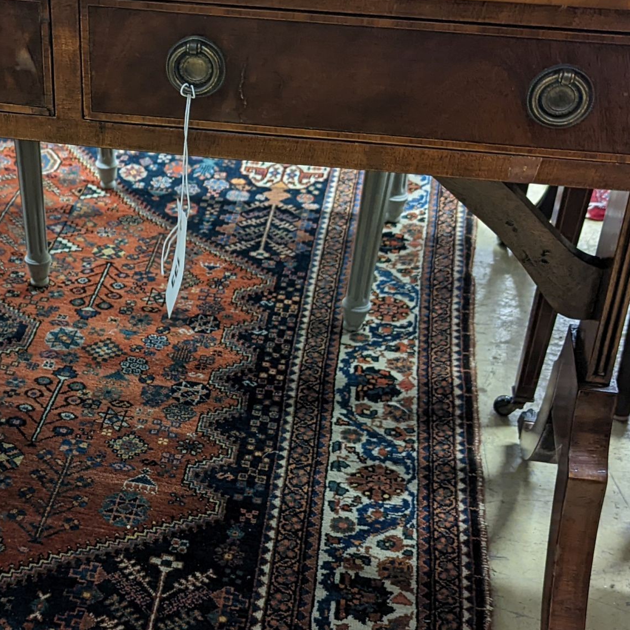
1. Give an estimate of the overall length of the auction tag with string seen at (181, 207).
164 millimeters
